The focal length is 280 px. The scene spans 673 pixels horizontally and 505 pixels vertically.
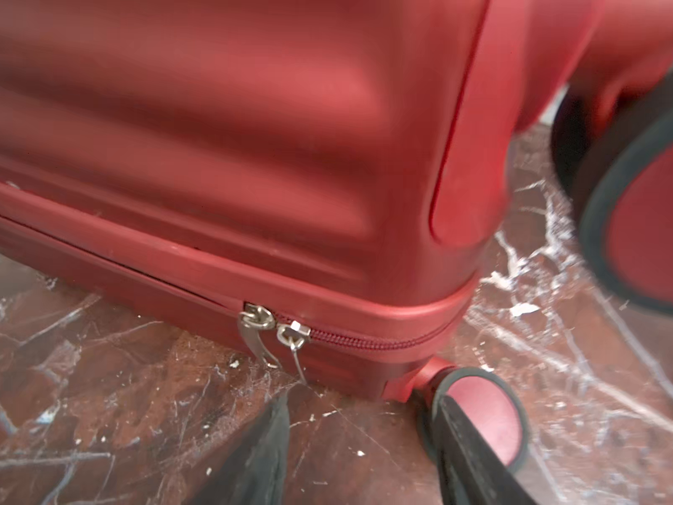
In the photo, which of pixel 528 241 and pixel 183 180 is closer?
pixel 183 180

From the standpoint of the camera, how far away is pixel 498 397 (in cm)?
15.9

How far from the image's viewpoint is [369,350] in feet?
0.374

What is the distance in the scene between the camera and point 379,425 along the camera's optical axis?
201 millimetres

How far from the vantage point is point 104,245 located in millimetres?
134

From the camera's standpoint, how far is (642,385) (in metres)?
0.208

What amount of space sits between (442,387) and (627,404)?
6.68 inches

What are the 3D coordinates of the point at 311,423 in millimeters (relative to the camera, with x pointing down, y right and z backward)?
(114, -17, -204)

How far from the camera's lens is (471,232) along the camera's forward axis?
78mm

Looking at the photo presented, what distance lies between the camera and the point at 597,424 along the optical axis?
0.634 feet

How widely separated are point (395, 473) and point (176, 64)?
225 mm

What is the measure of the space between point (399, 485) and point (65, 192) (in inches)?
8.99

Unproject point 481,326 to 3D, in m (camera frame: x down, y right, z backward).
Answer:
(0.063, 0.132, -0.246)

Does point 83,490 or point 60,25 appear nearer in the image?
point 60,25

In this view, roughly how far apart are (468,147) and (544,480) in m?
0.226

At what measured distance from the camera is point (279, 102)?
0.069 meters

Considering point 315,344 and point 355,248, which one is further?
point 315,344

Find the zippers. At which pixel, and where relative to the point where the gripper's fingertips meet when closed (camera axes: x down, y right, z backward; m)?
[373, 345], offset (-0.016, 0.006, -0.016)
